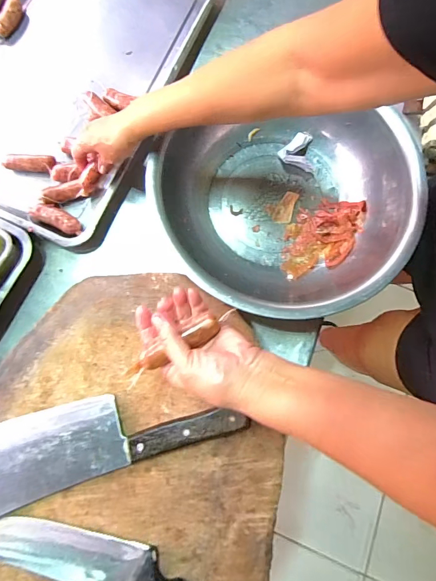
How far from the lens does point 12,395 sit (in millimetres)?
497

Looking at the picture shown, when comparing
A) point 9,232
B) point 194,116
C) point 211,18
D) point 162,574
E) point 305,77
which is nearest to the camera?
point 305,77

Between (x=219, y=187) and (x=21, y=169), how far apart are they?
33.0 cm

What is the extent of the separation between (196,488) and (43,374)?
0.226 metres

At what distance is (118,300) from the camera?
1.681ft

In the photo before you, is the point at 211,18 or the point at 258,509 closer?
the point at 258,509

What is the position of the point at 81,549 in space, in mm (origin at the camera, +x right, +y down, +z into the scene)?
(-146, 263, 479)

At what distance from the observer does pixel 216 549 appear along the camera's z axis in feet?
1.580

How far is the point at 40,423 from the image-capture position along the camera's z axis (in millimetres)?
489

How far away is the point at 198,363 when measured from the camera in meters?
0.372

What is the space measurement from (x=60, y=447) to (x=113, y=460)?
0.064 metres

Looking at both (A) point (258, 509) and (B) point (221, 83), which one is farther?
(A) point (258, 509)

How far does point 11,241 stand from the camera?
0.535 m

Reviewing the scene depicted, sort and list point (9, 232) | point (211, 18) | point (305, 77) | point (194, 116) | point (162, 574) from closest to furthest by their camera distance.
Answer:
point (305, 77) → point (194, 116) → point (162, 574) → point (9, 232) → point (211, 18)

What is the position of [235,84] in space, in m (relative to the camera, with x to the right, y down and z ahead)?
(0.019, -0.220, 0.356)

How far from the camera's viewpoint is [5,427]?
0.491m

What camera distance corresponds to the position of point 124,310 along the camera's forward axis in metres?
0.510

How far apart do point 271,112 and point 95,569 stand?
0.520m

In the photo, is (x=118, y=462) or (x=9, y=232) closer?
(x=118, y=462)

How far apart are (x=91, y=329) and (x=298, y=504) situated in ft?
3.255

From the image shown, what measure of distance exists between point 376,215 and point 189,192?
0.296 metres

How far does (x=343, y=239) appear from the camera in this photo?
0.582m

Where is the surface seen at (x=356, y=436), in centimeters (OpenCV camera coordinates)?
(11.4, 11.1, 34.2)
